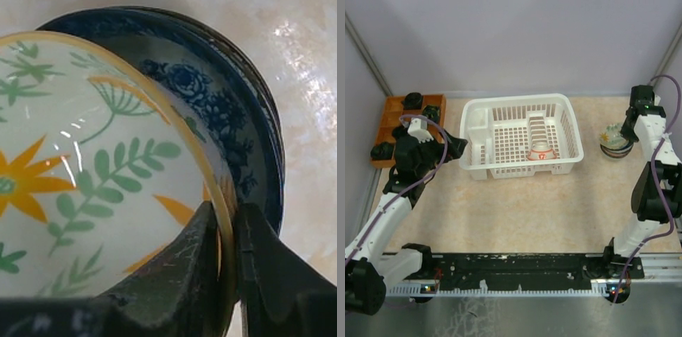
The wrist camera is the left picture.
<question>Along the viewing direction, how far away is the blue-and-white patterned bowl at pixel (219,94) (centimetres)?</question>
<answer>Approximately 15.1 cm</answer>
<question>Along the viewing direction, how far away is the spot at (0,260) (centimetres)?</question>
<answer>Approximately 17.5 cm</answer>
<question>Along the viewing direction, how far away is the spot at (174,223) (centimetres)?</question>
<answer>Approximately 17.8 cm</answer>
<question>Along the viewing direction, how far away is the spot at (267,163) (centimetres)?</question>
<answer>Approximately 15.6 cm</answer>
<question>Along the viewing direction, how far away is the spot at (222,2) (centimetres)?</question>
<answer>Approximately 25.3 cm</answer>
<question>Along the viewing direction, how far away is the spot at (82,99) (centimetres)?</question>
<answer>Approximately 16.4 cm</answer>
